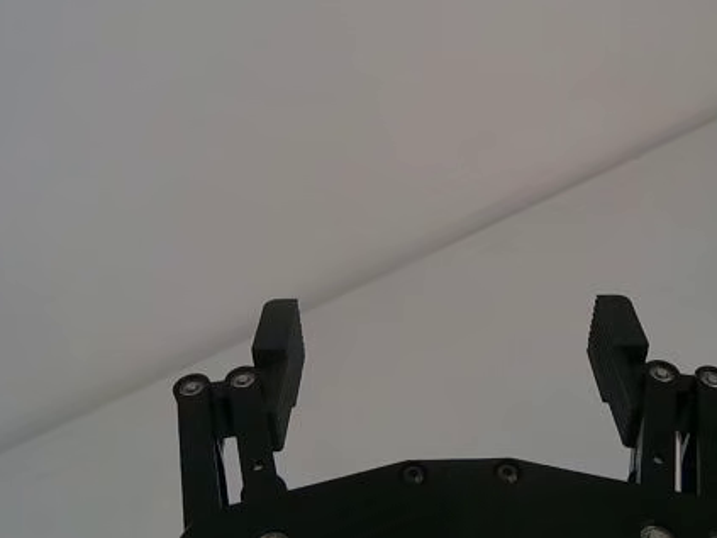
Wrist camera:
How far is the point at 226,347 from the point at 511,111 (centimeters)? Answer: 21 centimeters or so.
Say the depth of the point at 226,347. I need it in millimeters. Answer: 380 millimeters from the camera.
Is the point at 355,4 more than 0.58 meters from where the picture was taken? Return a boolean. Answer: false
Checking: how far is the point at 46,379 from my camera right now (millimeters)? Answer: I'd estimate 347 millimeters.
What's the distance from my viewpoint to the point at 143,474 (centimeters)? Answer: 30 centimeters.
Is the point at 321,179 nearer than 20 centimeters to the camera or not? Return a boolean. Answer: false
